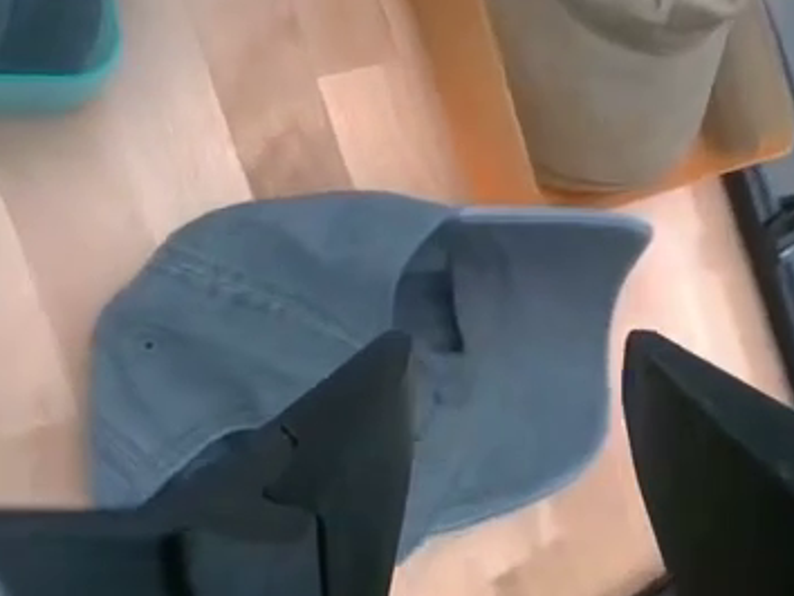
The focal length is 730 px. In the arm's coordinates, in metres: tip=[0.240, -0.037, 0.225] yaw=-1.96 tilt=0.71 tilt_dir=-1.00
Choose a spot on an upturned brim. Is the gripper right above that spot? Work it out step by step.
Upturned brim: pixel (514, 287)
Going straight down, the gripper lands at: (262, 388)
Offset right in the image ~ 0.123 m
Offset up in the image ~ 0.050 m
Image right, in the arm's axes = (cos(yaw), sin(yaw)) = (cos(-1.96), sin(-1.96)) = (-0.379, -0.925)
Image up, in the arm's axes = (-sin(yaw), cos(yaw)) = (0.925, -0.379)
Move = offset right * image right + offset up * image up = 0.123 * (-0.379, -0.925) + 0.050 * (0.925, -0.379) = (0.000, -0.133) m
Target = tip + move = (0.240, -0.037) + (0.000, -0.133) = (0.240, -0.170) m
Distance to move = sqrt(0.000**2 + (-0.133)**2) = 0.133 m
Lined up (within 0.02 m)? 0.133 >= 0.02, so no
